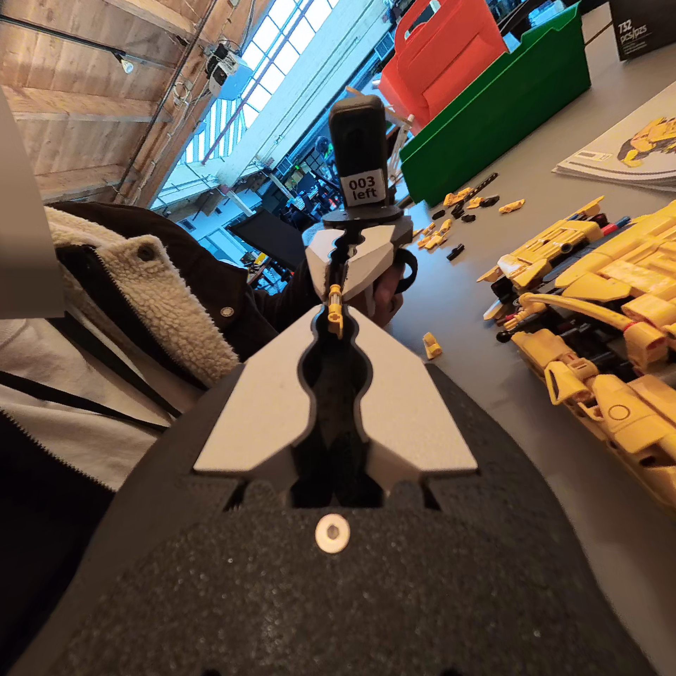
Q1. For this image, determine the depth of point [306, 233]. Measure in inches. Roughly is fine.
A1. 9

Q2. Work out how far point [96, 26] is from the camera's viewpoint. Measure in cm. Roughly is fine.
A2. 281

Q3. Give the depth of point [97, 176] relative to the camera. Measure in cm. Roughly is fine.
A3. 403

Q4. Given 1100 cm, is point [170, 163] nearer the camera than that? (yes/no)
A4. yes

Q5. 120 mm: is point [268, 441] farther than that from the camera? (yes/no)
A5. no

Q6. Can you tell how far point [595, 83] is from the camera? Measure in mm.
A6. 415

